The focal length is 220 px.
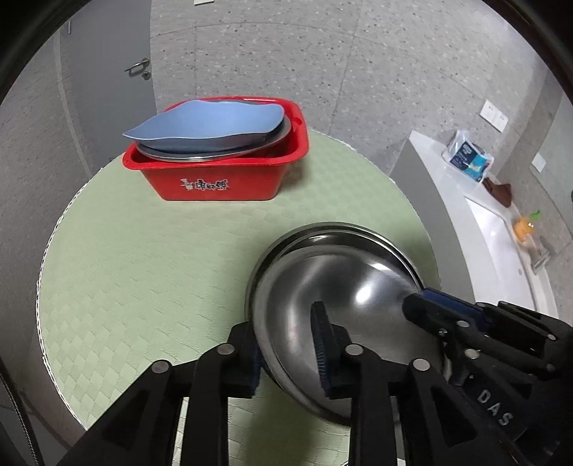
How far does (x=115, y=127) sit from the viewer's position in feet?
2.76

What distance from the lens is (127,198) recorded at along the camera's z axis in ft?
0.99

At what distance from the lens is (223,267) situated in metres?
0.26

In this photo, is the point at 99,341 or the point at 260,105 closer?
the point at 99,341

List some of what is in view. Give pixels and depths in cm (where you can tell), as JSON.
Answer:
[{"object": "red tub", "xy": [221, 176], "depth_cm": 26.9}, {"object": "green round table", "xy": [161, 258], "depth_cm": 25.2}, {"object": "grey door", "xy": [107, 72]}, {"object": "orange bottle", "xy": [524, 229]}, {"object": "blue plate", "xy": [208, 122], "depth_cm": 35.2}, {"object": "white counter", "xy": [484, 215]}]

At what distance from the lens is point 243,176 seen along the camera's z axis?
273 millimetres

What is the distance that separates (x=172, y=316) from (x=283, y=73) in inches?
34.31

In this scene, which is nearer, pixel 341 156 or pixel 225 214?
pixel 225 214

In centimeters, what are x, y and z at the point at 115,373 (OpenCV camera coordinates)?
(-17.8, 13.5, 16.8)

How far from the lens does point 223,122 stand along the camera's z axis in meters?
0.36

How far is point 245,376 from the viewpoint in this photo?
71 millimetres

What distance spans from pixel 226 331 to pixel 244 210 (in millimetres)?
161

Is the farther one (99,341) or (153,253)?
(153,253)

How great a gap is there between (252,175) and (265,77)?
710 mm

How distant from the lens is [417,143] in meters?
0.80

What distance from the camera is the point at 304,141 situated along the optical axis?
0.936ft

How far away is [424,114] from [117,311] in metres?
1.11

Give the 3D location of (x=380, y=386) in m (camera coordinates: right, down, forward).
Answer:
(0.030, 0.043, 0.057)
